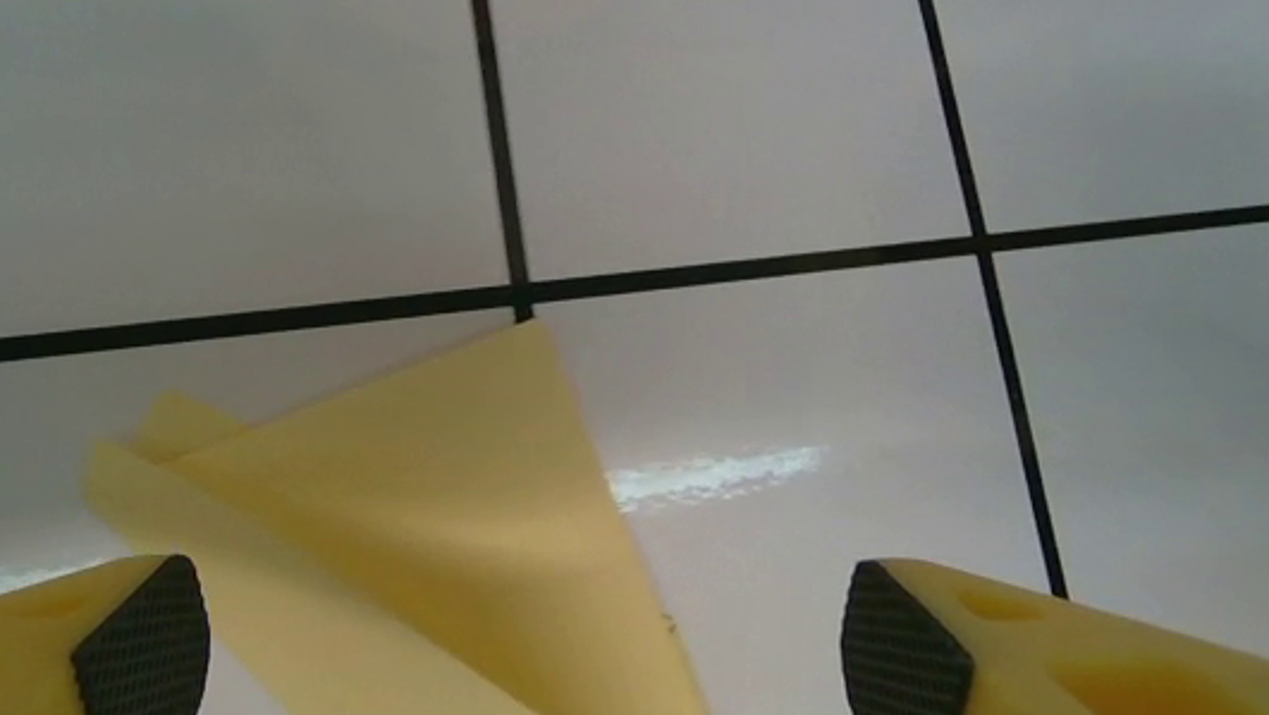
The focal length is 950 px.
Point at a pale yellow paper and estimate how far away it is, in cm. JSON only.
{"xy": [412, 548], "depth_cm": 16.1}
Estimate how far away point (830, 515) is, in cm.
17.8
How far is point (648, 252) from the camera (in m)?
0.18
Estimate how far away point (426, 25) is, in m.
0.18
